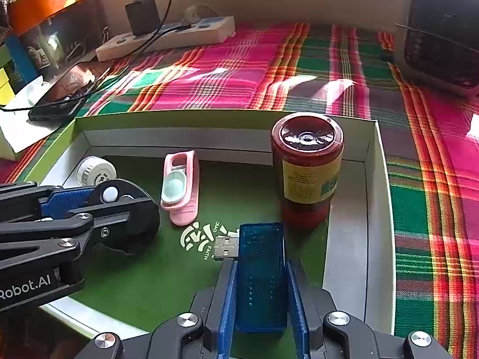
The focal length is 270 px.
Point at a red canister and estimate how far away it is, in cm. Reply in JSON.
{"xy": [306, 141], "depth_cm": 10.9}
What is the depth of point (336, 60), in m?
0.287
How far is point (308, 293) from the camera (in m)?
0.092
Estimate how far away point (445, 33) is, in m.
0.190
